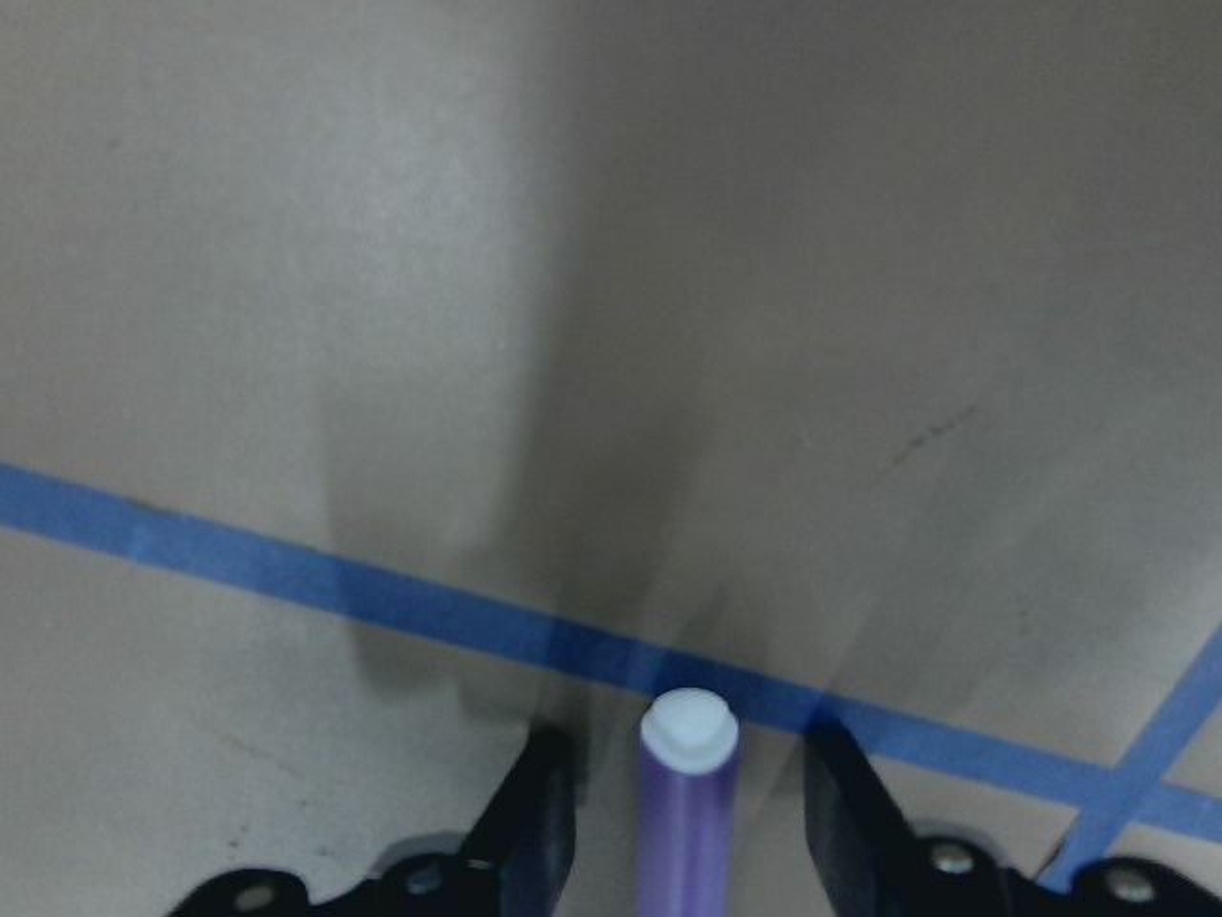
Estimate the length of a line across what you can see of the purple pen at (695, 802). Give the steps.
True span: about 1.4 cm
Edge pixels: (643, 801), (732, 803)
Span in the image = sqrt((732 - 643)^2 + (803 - 801)^2) = 89 px
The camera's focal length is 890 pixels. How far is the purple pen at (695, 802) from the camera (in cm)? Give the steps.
Depth = focal length * true span / span in the image = 890 * 1.4 / 89 = 14.0 cm
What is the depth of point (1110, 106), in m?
0.111
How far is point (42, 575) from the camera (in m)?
0.127
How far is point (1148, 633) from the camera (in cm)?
14.6
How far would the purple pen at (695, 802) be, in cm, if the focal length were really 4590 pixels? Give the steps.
Depth = focal length * true span / span in the image = 4590 * 1.4 / 89 = 72.2 cm
